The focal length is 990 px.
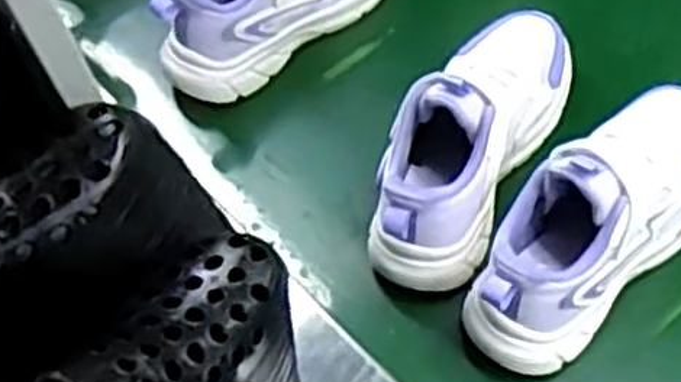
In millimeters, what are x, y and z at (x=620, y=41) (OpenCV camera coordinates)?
(235, -126, 808)

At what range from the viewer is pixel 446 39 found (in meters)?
0.83

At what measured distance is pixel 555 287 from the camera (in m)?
0.60

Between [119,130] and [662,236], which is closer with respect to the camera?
[119,130]

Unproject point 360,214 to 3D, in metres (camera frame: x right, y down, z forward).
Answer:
(0.015, 0.018, 0.749)

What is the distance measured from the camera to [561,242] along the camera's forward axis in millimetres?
669

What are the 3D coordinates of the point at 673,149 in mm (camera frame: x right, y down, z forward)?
(229, -28, 662)

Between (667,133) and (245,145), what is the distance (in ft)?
1.14

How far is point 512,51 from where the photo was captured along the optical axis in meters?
0.71

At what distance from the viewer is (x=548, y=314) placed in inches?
23.99

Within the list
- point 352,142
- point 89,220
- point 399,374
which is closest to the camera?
point 89,220

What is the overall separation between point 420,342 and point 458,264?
0.192 ft

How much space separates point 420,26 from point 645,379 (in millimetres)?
358

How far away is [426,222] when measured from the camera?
65.2 centimetres

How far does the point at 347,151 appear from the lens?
79.0 cm

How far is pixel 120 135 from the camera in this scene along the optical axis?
0.52 m

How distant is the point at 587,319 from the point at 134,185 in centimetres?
29.9

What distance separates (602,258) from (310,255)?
225 mm

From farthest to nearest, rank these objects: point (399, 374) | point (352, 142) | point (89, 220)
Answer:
point (352, 142), point (399, 374), point (89, 220)

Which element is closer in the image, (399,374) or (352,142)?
(399,374)

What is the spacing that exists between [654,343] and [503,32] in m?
0.26

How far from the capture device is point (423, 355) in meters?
0.67
